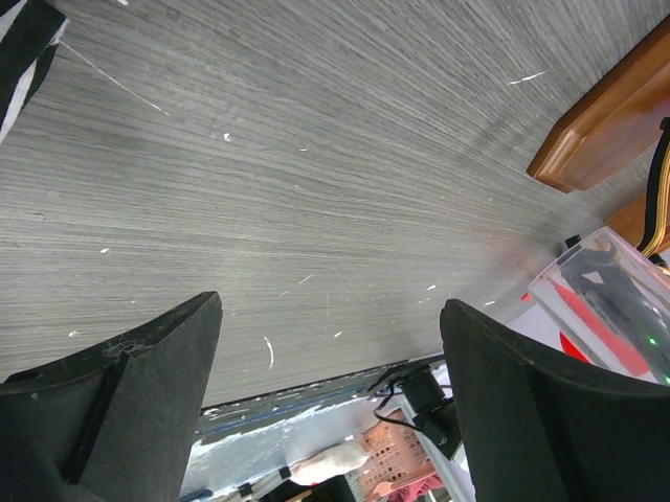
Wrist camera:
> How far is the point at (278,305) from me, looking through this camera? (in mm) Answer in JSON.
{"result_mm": 289}
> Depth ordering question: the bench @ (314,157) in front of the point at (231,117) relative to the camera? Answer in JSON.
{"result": false}
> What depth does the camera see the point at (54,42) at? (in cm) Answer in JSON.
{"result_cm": 10.1}
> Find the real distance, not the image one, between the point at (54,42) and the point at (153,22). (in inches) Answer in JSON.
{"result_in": 1.0}
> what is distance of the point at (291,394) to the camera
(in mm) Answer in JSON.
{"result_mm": 494}
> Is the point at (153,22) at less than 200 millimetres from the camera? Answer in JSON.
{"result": true}
